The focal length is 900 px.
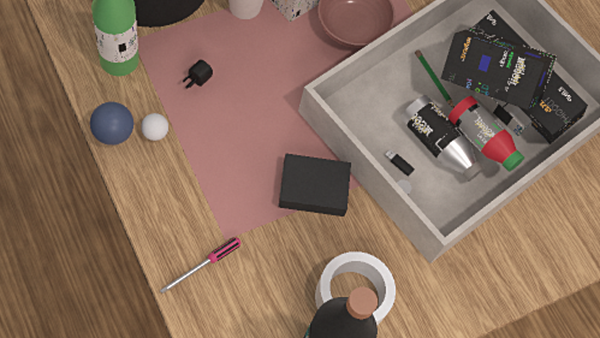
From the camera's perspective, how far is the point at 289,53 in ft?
4.619

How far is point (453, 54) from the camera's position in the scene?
1299 millimetres

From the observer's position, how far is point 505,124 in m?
1.396

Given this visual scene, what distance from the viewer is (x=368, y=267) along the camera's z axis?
1.241m

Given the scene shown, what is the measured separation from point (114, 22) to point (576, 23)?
2.474ft

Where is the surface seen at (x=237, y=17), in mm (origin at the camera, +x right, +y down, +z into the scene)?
(-99, -239, 1424)

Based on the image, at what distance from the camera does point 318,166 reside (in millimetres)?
1301

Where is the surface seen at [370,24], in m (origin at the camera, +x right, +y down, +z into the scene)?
(0.112, -0.229, 1.443)

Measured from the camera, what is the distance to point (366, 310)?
0.938 meters

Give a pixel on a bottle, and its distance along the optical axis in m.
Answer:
(441, 137), 1.318 m

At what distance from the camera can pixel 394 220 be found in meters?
1.306

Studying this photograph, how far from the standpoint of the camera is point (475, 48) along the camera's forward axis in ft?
4.205

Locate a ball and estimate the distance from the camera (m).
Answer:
[111, 123], 1.257 m
